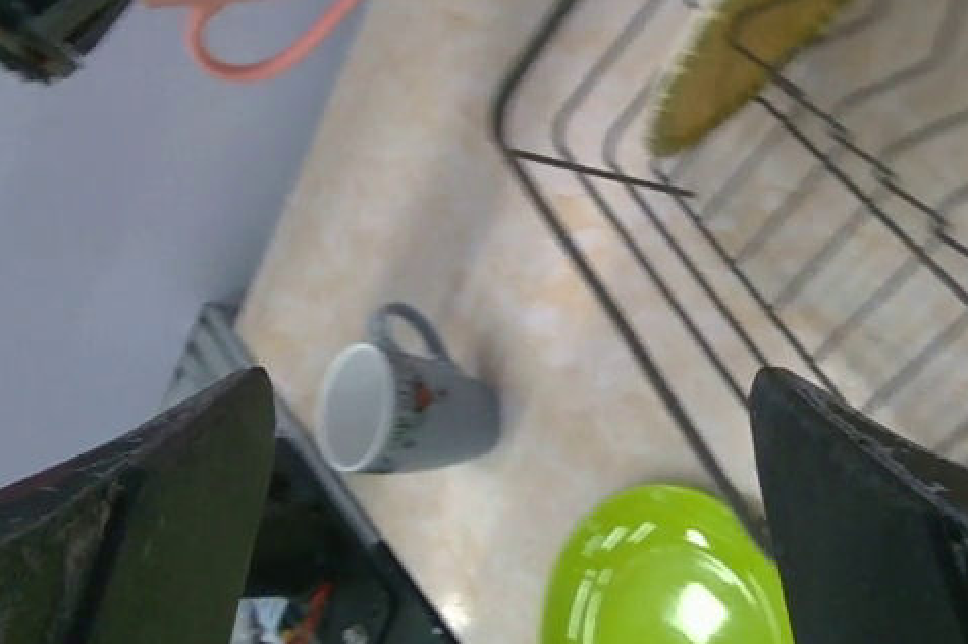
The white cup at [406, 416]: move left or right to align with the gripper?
right

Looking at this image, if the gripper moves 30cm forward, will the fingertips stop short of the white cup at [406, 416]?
no

